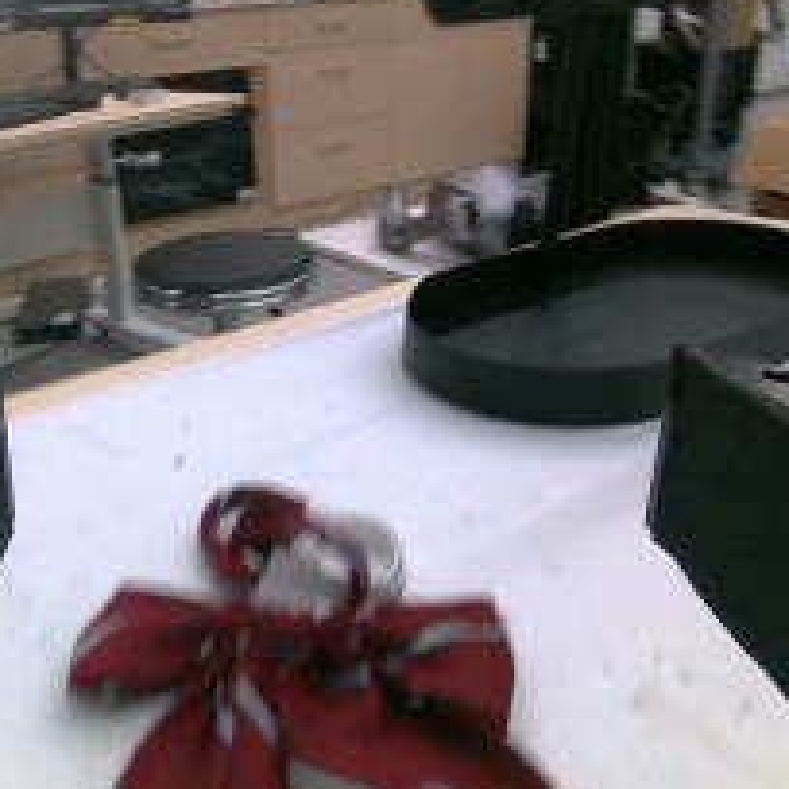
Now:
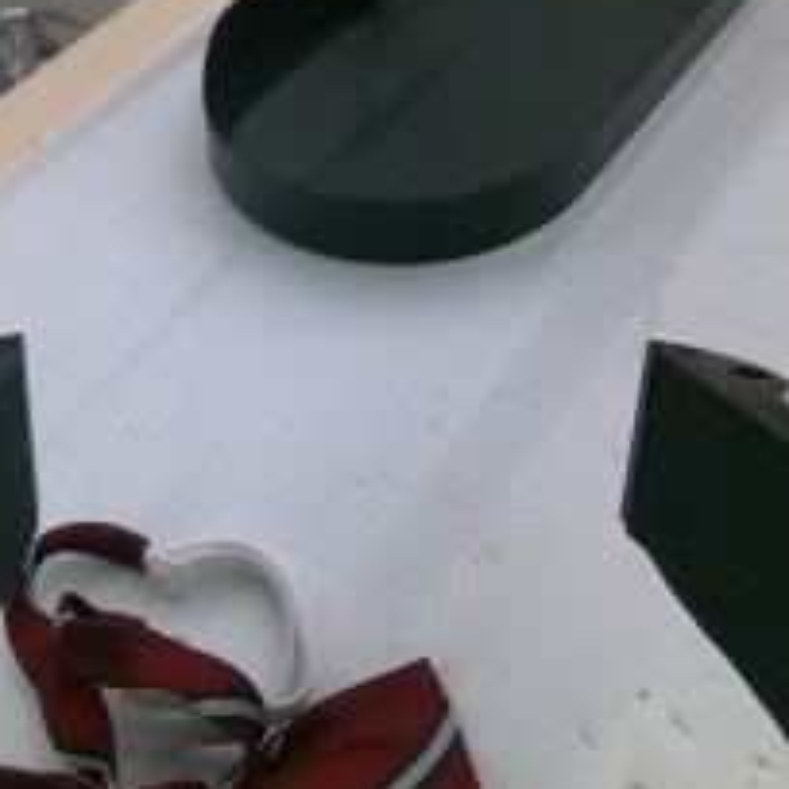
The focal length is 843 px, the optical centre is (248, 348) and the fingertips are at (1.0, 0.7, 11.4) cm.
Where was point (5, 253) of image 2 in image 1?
[243, 382]
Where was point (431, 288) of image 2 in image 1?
[548, 438]
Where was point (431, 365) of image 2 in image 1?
[538, 474]
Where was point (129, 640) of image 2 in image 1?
[291, 532]
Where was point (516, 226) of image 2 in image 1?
[619, 415]
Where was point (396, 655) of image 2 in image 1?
[470, 592]
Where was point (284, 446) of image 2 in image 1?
[417, 493]
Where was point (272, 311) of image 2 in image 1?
[427, 432]
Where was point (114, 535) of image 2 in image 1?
[287, 492]
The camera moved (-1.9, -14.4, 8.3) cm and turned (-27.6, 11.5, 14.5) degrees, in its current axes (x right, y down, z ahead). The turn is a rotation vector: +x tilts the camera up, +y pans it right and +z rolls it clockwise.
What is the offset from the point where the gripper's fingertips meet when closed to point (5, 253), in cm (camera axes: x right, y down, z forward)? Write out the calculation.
Same point in image 1: (243, 382)
Lens distortion: small
Corrected for the turn = (243, 382) rotated by (27.6, -11.5, -14.5) degrees = (13, -27)
Parallax in y = -27 − 253 = -280 px
Pixels from centre = -27 − 348 = -375 px
Depth = (focal length × move down − pixels from centre × move ahead) ÷ parallax = (843 × (-14.4) − (-375) × 8.3) ÷ (-280) = (-12139.2 − (-3112.5)) ÷ (-280) = -9026.7 ÷ (-280) = 32.2 cm
Right of the camera = (x − centre x) × depth ÷ focal length = (5 − 248) × 32.2 ÷ 843 = -9.3 cm
Down from the camera = (y − centre y) × depth ÷ focal length = (253 − 348) × 32.2 ÷ 843 = -3.6 cm
From the fingertips = (right, down, depth) − fingertips = (-9.3, -3.6, 32.2) − (1.0, 0.7, 11.4) = (-10.3, -4.3, 20.8) cm
If I closed now, would that point be between the fingertips? no
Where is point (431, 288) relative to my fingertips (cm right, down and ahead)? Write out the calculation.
Same point in image 1: (548, 438)
Lens distortion: small
Corrected for the turn = (548, 438) rotated by (27.6, -11.5, -14.5) degrees = (344, -37)
Parallax in y = -37 − 288 = -325 px
Pixels from centre = -37 − 348 = -385 px
Depth = (focal length × move down − pixels from centre × move ahead) ÷ parallax = (843 × (-14.4) − (-385) × 8.3) ÷ (-325) = (-12139.2 − (-3195.5)) ÷ (-325) = -8943.7 ÷ (-325) = 27.5 cm
Right of the camera = (x − centre x) × depth ÷ focal length = (431 − 248) × 27.5 ÷ 843 = 6.0 cm
Down from the camera = (y − centre y) × depth ÷ focal length = (288 − 348) × 27.5 ÷ 843 = -2.0 cm
From the fingertips = (right, down, depth) − fingertips = (6.0, -2.0, 27.5) − (1.0, 0.7, 11.4) = (5.0, -2.7, 16.1) cm
If I closed now, would that point be between the fingertips? no
